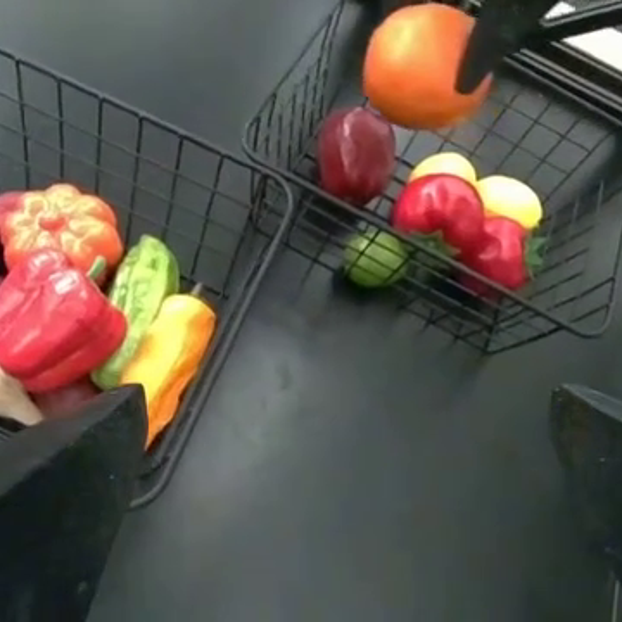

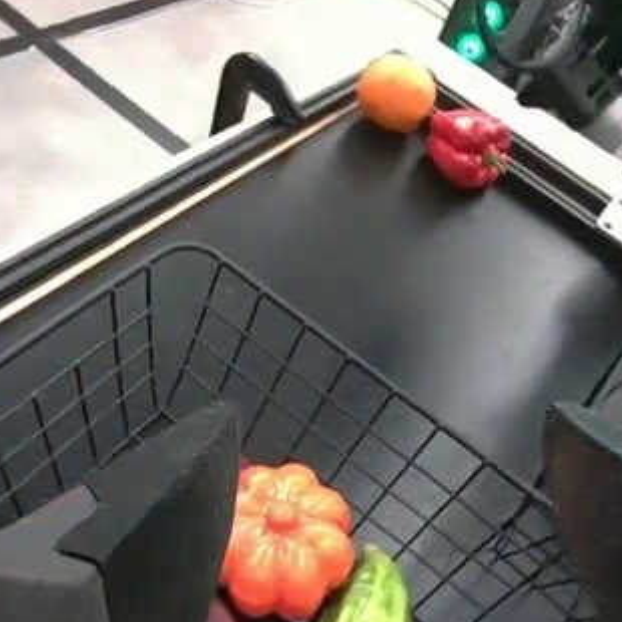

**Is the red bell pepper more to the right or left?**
Right

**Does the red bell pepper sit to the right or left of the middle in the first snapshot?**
Left

